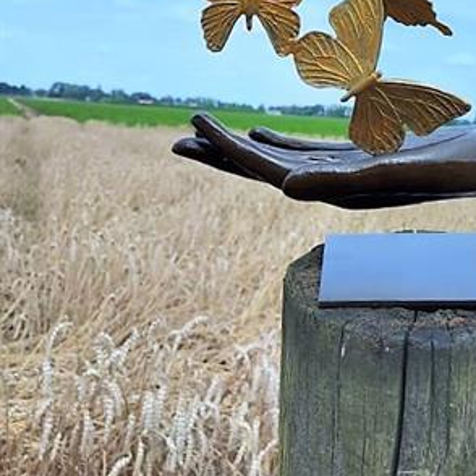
Please estimate how far the metal base plate at (446, 274) lies from the open hand sculpture at (420, 178). Report lengths in cm. Answer: Approx. 5.7 cm
Tell me how far into the scene the metal base plate at (446, 274) sits, measured from the camera. Report lengths in cm. Answer: Approx. 72.2 cm
Find the distance between the open hand sculpture at (420, 178) and the camera. Report lengths in cm. Answer: Approx. 70.1 cm
Estimate the real-world distance between the bronze sculpture at (358, 49) and the butterfly at (366, 78). Report lengths in cm. Answer: Approx. 1.6 cm
